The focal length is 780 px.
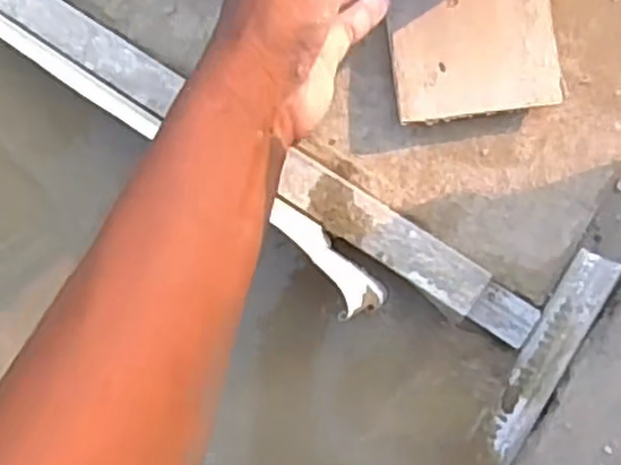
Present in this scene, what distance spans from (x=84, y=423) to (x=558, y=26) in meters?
0.414

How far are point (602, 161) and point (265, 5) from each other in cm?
30.1

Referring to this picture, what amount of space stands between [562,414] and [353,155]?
0.216 meters

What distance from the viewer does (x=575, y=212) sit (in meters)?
0.503

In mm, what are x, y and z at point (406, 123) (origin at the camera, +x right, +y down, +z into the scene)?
(62, -70, 501)

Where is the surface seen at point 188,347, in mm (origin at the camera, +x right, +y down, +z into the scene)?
(-39, 37, 249)

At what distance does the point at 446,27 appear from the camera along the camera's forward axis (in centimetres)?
50.5

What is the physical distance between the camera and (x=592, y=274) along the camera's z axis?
49.4 centimetres

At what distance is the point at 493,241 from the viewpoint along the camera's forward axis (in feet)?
1.669

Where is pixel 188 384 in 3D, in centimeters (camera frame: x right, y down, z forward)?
(-3.9, 4.8, 24.7)

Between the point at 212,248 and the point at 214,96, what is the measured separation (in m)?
0.055

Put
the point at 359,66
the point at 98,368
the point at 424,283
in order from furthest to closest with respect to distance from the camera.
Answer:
the point at 359,66 > the point at 424,283 > the point at 98,368

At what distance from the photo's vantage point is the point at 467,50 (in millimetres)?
501

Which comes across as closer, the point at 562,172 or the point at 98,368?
the point at 98,368

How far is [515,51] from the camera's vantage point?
0.498 metres

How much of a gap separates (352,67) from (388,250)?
13.1cm

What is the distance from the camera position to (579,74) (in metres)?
0.509

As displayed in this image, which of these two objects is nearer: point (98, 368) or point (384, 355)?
point (98, 368)

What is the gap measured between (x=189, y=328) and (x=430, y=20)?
12.87 inches

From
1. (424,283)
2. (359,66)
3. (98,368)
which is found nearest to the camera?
(98,368)

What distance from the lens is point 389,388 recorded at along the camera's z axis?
0.507 m

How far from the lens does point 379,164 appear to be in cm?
51.9
